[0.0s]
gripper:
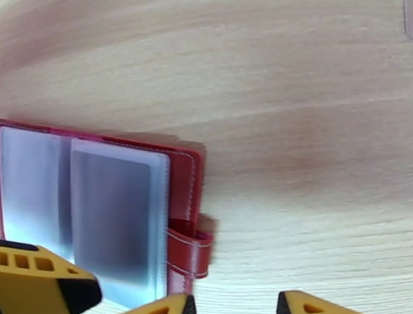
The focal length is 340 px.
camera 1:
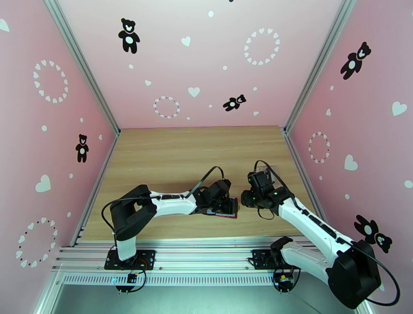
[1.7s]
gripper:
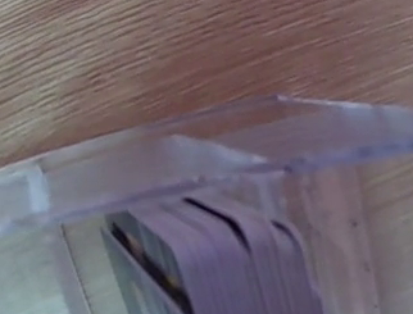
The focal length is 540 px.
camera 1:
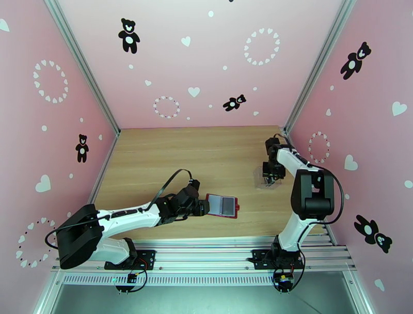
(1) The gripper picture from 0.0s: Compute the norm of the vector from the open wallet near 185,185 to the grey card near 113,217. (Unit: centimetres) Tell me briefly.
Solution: I'd say 4.3 cm.
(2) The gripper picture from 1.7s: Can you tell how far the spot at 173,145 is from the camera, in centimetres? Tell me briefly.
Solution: Looks like 11.5 cm.
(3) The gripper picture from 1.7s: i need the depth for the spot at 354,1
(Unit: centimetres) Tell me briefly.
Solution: Somewhere near 11.9 cm.
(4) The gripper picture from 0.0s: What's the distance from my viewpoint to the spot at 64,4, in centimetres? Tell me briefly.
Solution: Looks like 18.0 cm.
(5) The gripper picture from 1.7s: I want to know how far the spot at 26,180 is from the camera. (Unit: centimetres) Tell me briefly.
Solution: Roughly 12.1 cm from the viewpoint.
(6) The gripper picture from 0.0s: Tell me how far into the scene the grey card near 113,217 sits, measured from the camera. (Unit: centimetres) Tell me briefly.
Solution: It's 16.9 cm away.
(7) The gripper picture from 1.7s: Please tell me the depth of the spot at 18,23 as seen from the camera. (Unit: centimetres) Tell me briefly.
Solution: The camera is 11.9 cm from the spot at 18,23.
